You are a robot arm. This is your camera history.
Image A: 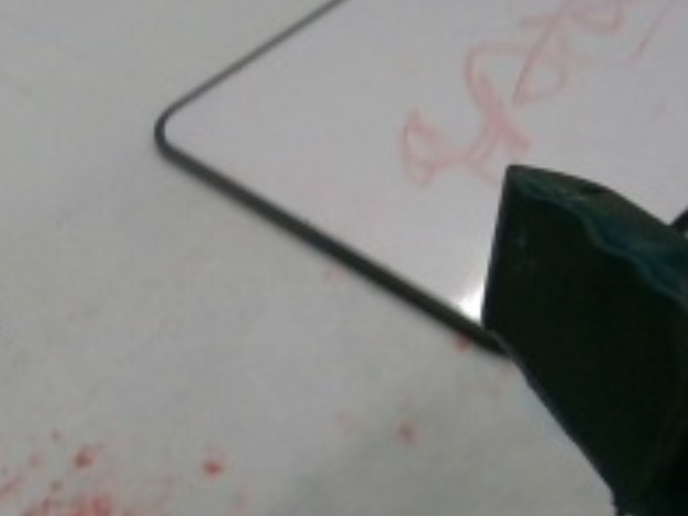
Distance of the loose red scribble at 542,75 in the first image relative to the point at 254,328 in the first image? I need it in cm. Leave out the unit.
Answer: 13.8
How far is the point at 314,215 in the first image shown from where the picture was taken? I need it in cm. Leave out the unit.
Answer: 23.5
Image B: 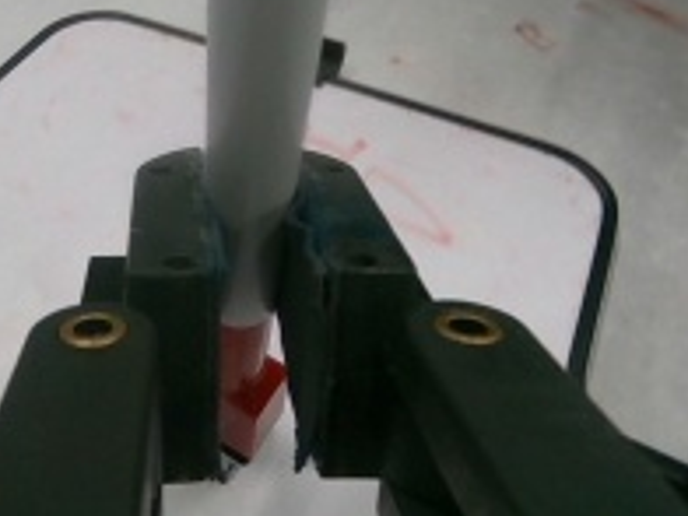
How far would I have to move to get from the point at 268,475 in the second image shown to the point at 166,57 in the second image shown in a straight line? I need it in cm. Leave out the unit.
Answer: 13.1
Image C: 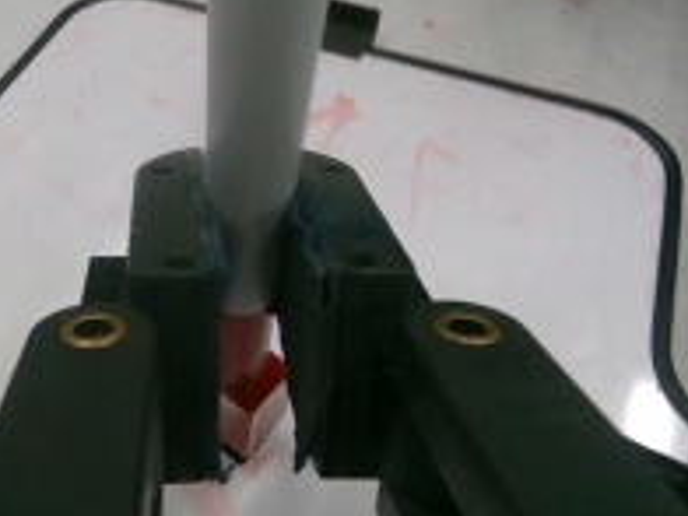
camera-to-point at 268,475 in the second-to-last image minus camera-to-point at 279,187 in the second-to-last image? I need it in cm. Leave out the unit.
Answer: 4.2
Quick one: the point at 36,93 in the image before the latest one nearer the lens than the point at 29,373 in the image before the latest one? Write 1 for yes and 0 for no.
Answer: 0
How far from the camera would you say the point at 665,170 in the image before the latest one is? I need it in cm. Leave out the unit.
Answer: 21.4
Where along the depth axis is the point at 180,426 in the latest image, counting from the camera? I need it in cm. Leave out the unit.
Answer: 8.0
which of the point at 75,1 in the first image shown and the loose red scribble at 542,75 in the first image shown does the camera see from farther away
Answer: point at 75,1 in the first image shown
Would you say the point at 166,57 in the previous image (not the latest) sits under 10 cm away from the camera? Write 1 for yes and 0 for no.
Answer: 0
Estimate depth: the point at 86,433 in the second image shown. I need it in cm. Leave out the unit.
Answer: 5.8
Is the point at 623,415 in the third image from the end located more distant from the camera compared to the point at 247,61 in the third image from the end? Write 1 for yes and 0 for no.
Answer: 0
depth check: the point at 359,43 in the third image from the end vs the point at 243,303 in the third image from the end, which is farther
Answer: point at 359,43 in the third image from the end
